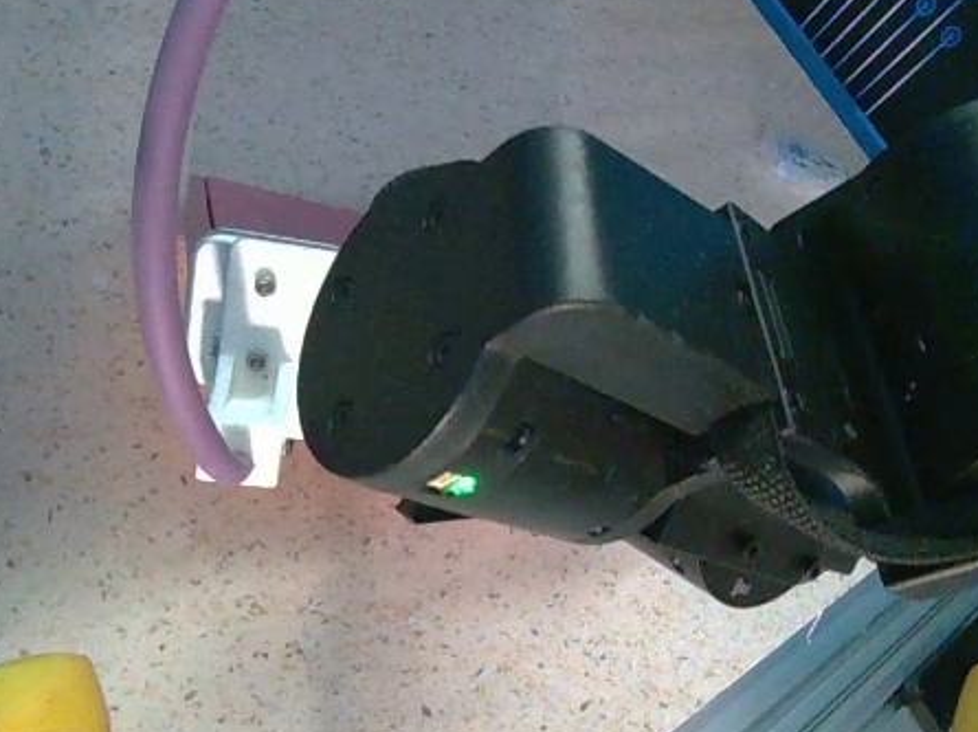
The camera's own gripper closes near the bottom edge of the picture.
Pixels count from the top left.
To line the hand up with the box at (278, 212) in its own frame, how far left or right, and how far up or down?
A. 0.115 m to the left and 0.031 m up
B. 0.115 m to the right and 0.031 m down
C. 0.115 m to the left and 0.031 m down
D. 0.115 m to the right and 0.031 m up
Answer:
C.
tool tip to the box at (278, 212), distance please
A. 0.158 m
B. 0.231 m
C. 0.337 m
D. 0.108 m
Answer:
C.
